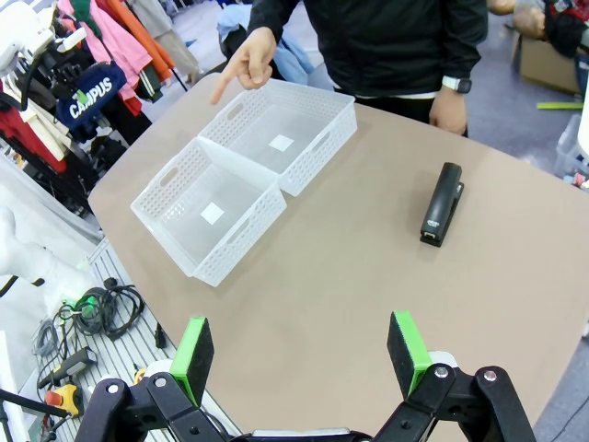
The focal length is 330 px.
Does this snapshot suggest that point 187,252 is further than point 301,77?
No

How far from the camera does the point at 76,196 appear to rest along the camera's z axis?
86.69 inches

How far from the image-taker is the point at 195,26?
4.044 meters

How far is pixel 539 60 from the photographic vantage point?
57.02 inches

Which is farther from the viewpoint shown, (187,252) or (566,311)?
(187,252)

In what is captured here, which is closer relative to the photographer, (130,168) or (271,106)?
(271,106)

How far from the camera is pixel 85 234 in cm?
212.4

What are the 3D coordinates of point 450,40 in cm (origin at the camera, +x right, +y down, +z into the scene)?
(29.7, -35.8, 52.2)

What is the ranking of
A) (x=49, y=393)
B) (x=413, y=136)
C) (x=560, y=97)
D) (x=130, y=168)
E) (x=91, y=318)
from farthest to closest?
1. (x=560, y=97)
2. (x=130, y=168)
3. (x=91, y=318)
4. (x=49, y=393)
5. (x=413, y=136)

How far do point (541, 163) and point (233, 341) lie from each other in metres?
1.706

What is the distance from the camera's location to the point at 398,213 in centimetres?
50.6

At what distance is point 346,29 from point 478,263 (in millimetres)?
504

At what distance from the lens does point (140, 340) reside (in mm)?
734

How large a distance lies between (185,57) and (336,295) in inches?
116.66

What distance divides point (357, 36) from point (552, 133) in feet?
5.094

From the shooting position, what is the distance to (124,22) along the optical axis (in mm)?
1535

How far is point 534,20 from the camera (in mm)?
1249

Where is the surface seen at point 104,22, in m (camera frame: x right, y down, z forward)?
(-1.061, -1.142, 1.389)

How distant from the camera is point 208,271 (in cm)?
52.1

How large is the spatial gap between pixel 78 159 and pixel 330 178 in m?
2.873

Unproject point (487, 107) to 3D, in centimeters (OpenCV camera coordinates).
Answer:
(115.0, -72.3, 168.3)

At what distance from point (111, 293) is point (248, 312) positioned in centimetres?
54.9

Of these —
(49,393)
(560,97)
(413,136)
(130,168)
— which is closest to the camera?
(413,136)
